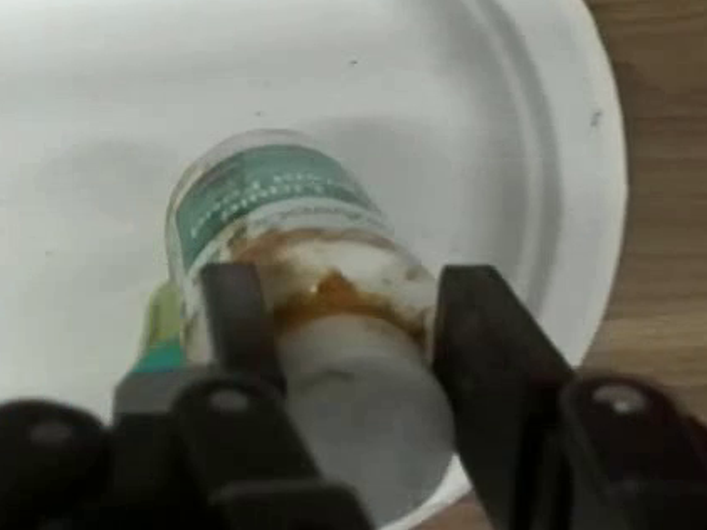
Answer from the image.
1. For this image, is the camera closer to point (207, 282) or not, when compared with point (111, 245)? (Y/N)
Y
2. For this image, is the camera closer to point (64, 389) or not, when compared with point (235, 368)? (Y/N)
N
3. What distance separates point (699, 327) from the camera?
around 357 millimeters
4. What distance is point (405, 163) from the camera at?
around 321 millimeters
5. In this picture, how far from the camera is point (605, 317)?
around 351 millimeters
